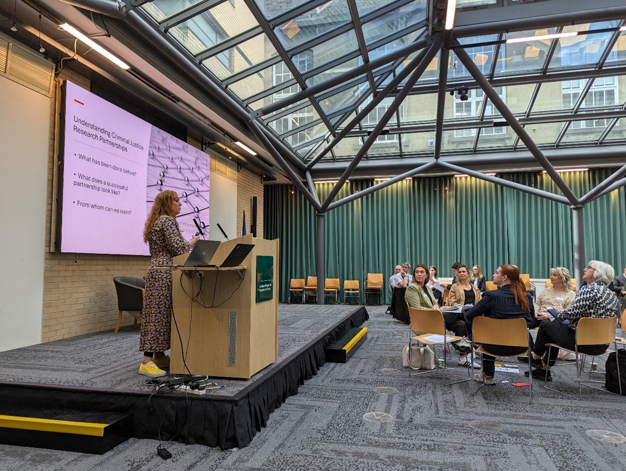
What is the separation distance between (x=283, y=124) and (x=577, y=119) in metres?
6.83

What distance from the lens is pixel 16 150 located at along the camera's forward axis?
5215mm

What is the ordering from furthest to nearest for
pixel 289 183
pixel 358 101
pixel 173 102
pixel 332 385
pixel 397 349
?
pixel 289 183 > pixel 358 101 > pixel 173 102 > pixel 397 349 > pixel 332 385

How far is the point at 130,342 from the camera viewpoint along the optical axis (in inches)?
219

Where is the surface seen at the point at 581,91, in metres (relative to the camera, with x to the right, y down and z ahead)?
(5.82, -3.12, 9.48)

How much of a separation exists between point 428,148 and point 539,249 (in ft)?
14.0

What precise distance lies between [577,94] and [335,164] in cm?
628

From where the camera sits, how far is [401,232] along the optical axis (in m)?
13.3

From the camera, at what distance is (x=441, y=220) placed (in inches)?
515

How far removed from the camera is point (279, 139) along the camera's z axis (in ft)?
34.9

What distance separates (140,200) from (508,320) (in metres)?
5.75

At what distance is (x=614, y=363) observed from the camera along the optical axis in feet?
14.1

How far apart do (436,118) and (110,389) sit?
951 cm

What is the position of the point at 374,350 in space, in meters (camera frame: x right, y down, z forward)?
(0.89, 1.65, 6.31)

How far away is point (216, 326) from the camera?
342 cm

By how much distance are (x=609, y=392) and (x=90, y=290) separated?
6.56 meters

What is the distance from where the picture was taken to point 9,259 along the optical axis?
200 inches

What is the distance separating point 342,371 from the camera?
504 centimetres

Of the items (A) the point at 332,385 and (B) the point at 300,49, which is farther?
(B) the point at 300,49

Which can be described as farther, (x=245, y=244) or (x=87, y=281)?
(x=87, y=281)

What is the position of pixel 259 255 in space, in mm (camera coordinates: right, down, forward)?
(-435, 160, 3531)

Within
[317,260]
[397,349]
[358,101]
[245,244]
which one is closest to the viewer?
[245,244]

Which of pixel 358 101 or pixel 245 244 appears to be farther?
pixel 358 101
